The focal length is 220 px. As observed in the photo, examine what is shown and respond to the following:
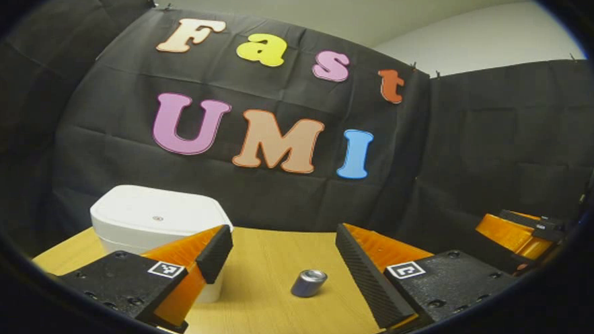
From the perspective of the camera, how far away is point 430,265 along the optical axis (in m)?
0.073

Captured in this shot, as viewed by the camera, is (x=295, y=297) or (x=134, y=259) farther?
(x=295, y=297)

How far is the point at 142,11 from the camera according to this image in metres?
0.543

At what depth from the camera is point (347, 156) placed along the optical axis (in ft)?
2.869

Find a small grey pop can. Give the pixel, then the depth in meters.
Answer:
(308,283), 0.440 meters

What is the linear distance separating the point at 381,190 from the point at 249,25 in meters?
1.064

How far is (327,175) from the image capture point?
89.2cm

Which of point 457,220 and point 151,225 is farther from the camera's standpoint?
point 457,220

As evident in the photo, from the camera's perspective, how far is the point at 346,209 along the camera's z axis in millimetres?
923

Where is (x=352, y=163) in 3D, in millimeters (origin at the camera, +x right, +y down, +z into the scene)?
(234, -12, 880)

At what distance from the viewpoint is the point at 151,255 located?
0.085 meters

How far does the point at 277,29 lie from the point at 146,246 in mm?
1006

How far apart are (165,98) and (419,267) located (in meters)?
0.903

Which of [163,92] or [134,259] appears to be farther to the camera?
[163,92]

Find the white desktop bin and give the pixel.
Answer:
[153, 218]

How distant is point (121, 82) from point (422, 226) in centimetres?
148.0

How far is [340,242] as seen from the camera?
141 millimetres

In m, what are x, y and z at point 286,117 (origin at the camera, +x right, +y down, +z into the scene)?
(-0.040, -0.220, 0.819)

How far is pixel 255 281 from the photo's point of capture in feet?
1.637
